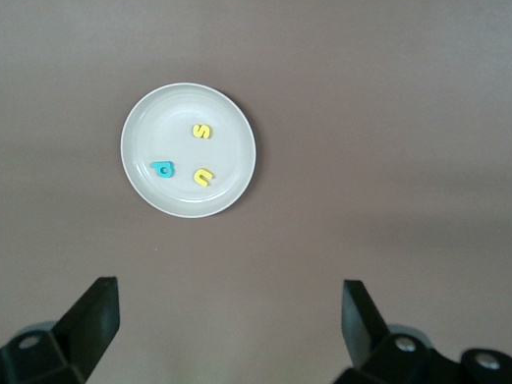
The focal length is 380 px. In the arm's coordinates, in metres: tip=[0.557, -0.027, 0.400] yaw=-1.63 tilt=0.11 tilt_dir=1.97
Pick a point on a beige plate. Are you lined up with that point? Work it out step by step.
Beige plate: pixel (234, 125)
Where the gripper would land: (275, 146)
Offset right in the image: about -0.059 m
Offset up in the image: about 0.032 m
Image right, in the arm's axes = (cos(yaw), sin(yaw)) = (cos(-1.63), sin(-1.63)) = (-0.059, -0.998)
Image up, in the arm's axes = (-sin(yaw), cos(yaw)) = (0.998, -0.059)
Move = offset right * image right + offset up * image up = -0.059 * (-0.059, -0.998) + 0.032 * (0.998, -0.059) = (0.035, 0.057) m
Target = tip + move = (0.557, -0.027) + (0.035, 0.057) = (0.592, 0.030) m
Length of the move = sqrt(0.035^2 + 0.057^2) = 0.067 m
Lined up (within 0.02 m)? 0.067 >= 0.02, so no
